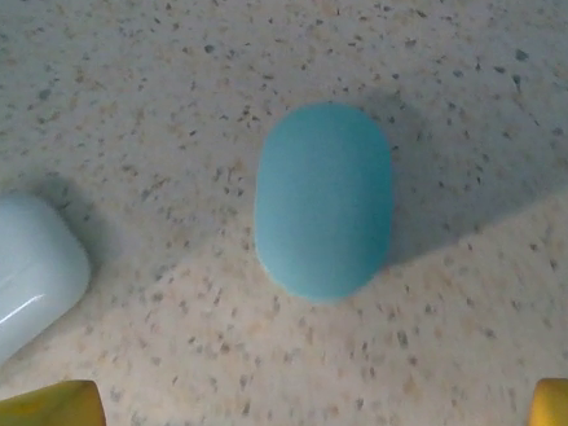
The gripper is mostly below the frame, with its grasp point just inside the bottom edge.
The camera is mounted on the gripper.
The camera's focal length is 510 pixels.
- end effector tip to the pale teal pebble-shaped case at column 325, row 174 distance (mm): 73
- forward TCP travel left to the white rounded plastic case at column 0, row 279 (mm): 63
- the white rounded plastic case at column 0, row 279 offset left or right of the fingertips (mm; positive means right): -97
